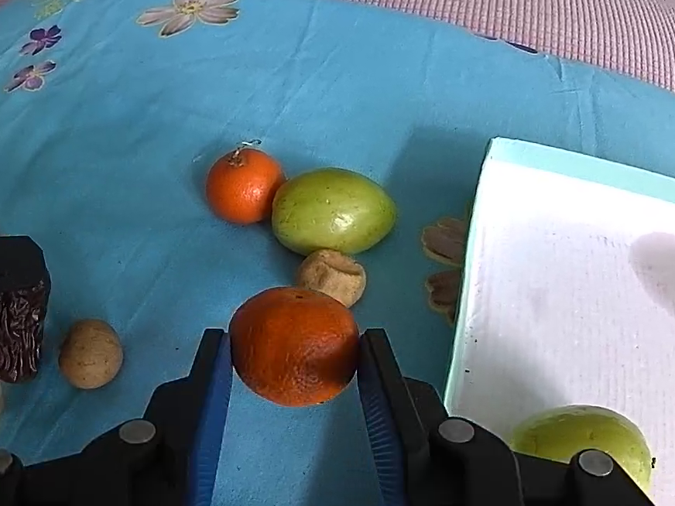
[request] Swinging the camera to the right, is the blue cloth located at 87,155 lost from view earlier or later than the middle of the current shot?
[reply] earlier
[request] Cropping away the half of the image without the part of the blue cloth located at 87,155, which half would be kept, left or right?
[reply] left
